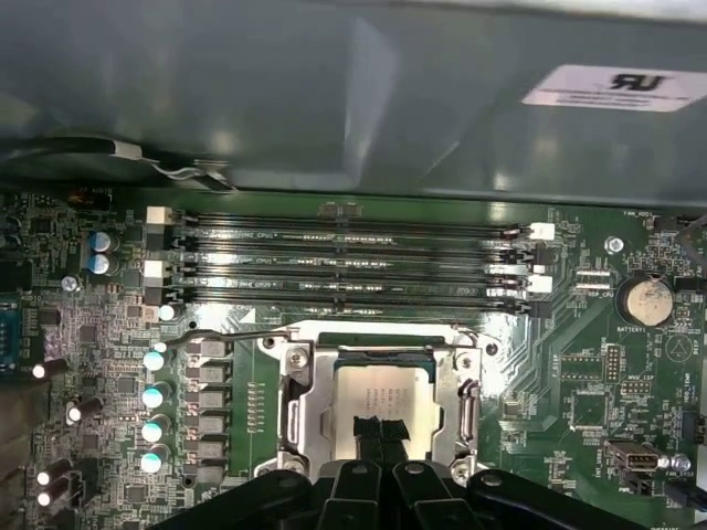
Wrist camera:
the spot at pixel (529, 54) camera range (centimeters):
7
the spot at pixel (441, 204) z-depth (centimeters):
19
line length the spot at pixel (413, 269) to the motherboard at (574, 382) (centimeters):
9
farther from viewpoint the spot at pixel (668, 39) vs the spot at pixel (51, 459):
spot at pixel (51, 459)
